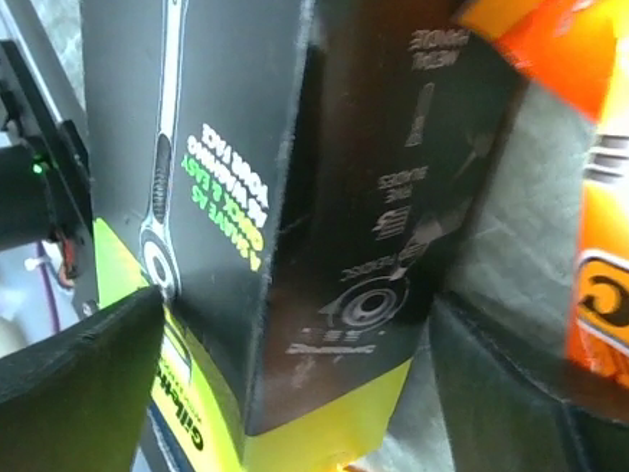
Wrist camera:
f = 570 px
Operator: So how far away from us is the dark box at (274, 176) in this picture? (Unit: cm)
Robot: approximately 9.3 centimetres
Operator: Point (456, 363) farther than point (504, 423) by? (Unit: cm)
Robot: approximately 3.0 centimetres
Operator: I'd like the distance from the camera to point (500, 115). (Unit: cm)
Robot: approximately 11.3 centimetres
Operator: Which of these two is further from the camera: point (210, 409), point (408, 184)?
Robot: point (210, 409)
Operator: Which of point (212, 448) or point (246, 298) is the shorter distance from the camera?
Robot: point (246, 298)
